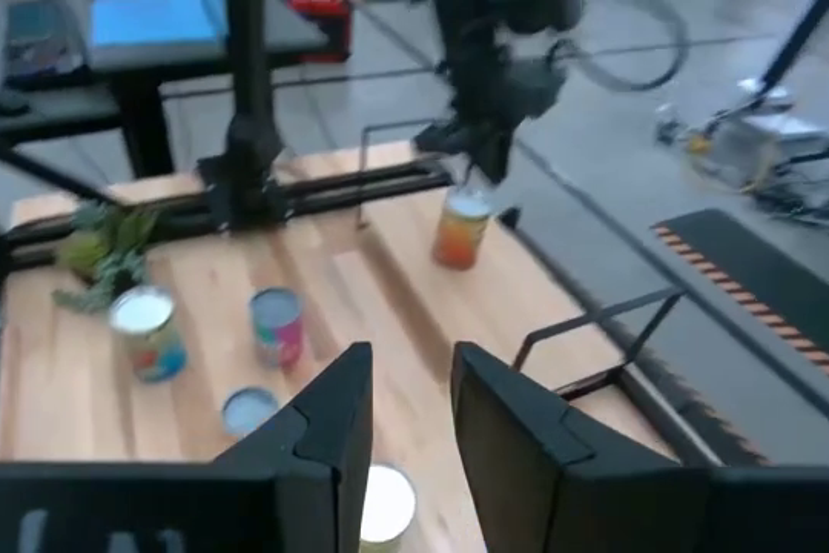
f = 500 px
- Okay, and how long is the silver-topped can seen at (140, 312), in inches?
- 4.5 in
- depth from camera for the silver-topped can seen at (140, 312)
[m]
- 0.553 m
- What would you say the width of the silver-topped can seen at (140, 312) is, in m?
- 0.067 m
